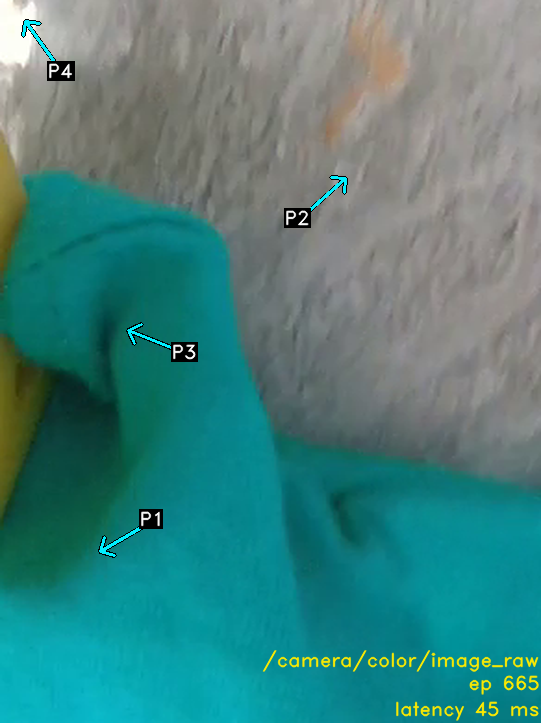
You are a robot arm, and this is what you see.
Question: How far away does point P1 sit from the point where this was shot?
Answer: 0.077 meters

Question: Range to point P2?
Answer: 0.082 meters

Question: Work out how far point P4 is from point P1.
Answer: 0.067 meters

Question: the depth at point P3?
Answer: 0.077 meters

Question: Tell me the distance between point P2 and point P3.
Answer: 0.030 meters

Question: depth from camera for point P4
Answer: 0.091 meters

